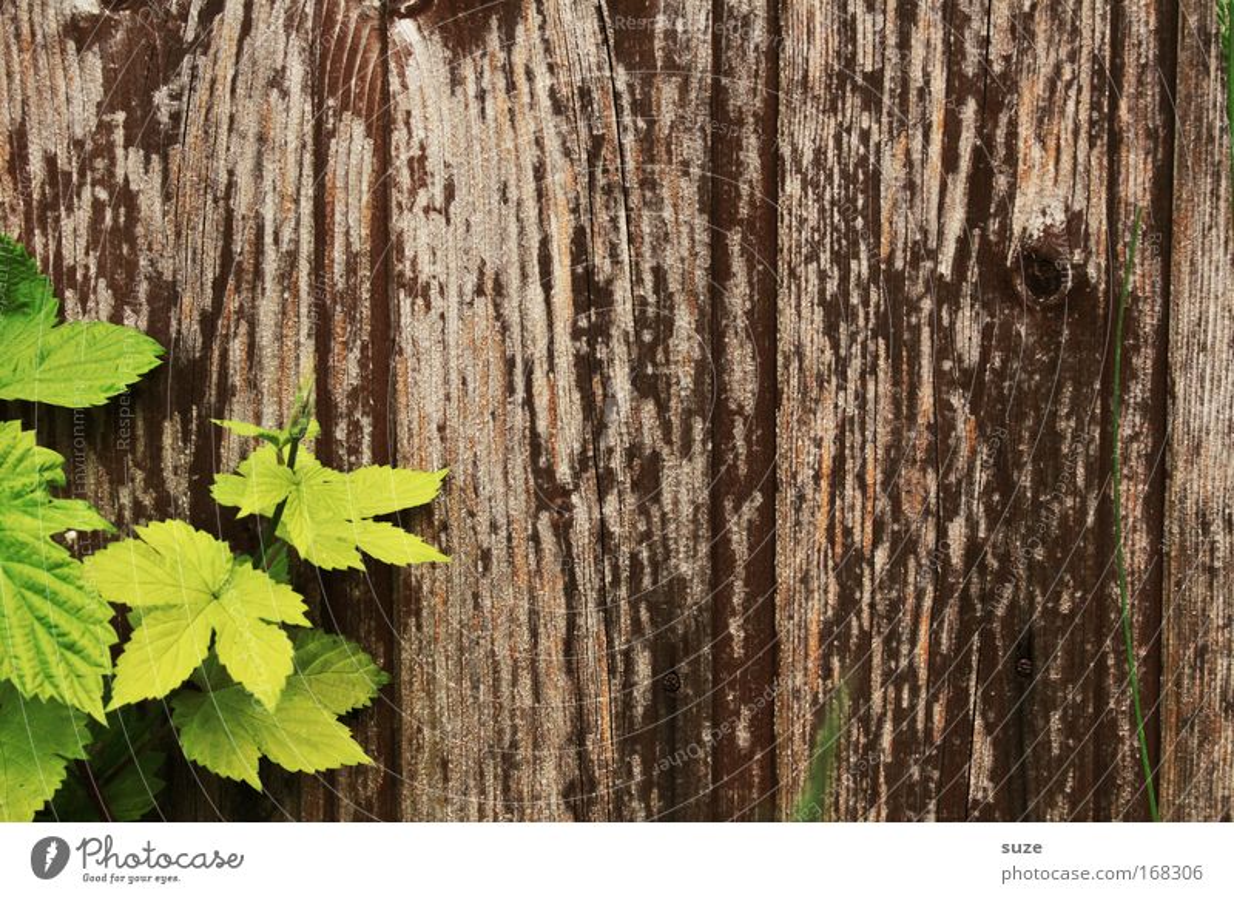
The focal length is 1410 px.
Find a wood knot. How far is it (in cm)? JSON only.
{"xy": [1045, 270], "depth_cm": 48.0}
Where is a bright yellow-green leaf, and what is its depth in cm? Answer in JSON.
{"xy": [333, 508], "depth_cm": 45.0}
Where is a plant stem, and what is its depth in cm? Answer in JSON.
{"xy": [1117, 526], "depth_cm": 49.1}
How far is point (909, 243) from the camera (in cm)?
48.1
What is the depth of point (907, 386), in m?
0.486
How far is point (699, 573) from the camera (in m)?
0.488
